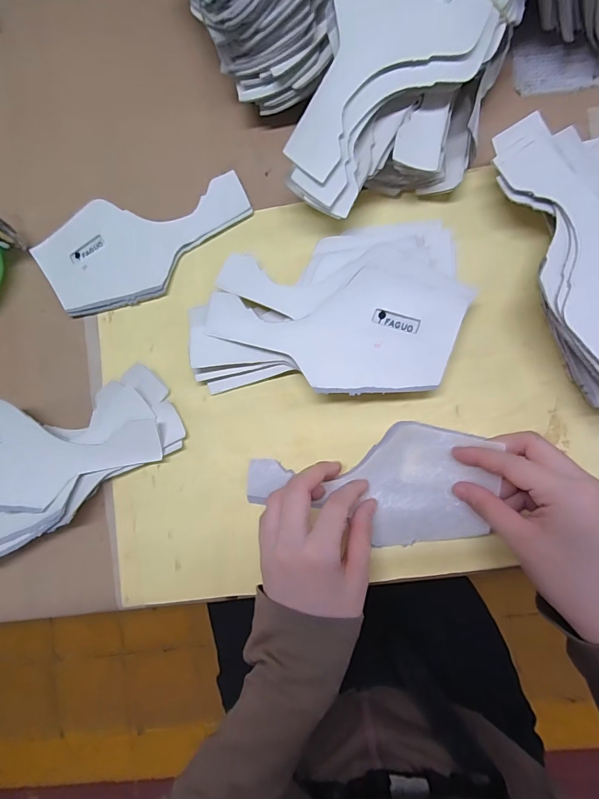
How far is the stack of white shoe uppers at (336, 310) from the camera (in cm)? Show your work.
Edge pixels: (189, 320), (470, 304)
Real size ≈ 22.4 cm
Size in the image = √((470 − 189)² + (320 − 304)²) = 281 px
Focal length ≈ 410 px
Depth = focal length × real size ÷ size in the image = 410 × 22.4 ÷ 281 = 32.7 cm
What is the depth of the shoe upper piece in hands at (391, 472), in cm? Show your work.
Edge pixels: (245, 484), (501, 484)
Real size ≈ 19.8 cm
Size in the image = 501 − 245 = 256 px
Depth = focal length × real size ÷ size in the image = 410 × 19.8 ÷ 256 = 31.7 cm
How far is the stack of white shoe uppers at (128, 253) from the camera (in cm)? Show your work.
Edge pixels: (34, 260), (252, 207)
Real size ≈ 19.7 cm
Size in the image = √((252 − 34)² + (260 − 207)²) = 224 px
Depth = focal length × real size ÷ size in the image = 410 × 19.7 ÷ 224 = 36.1 cm
